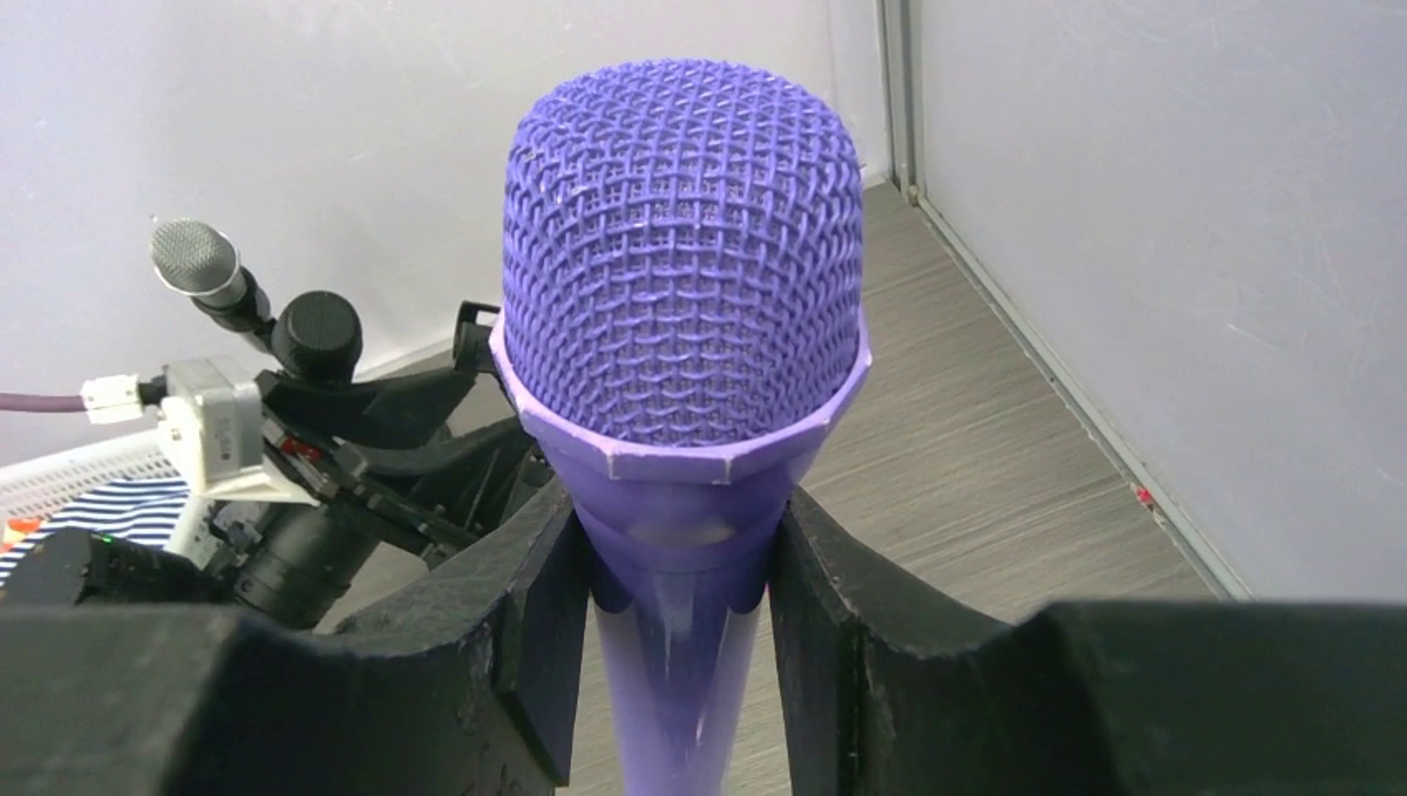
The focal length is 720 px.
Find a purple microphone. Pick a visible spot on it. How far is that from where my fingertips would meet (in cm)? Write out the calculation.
Where the fingertips would meet: at (679, 494), depth ≈ 14.9 cm
Purple microphone: at (681, 347), depth ≈ 7.9 cm
Forward = object depth − fingertip depth = 7.9 − 14.9 = -7.0 cm
Right of the fingertips ≈ 0.2 cm
Down from the fingertips ≈ -2.5 cm
Total distance = √(forward² + right² + down²) = √((-7.0)² + 0.2² + (-2.5)²) = 7.4 cm
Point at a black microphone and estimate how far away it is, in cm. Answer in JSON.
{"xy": [203, 272], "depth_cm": 46.8}
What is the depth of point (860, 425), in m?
0.58
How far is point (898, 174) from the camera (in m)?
0.77
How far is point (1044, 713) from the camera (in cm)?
3.6
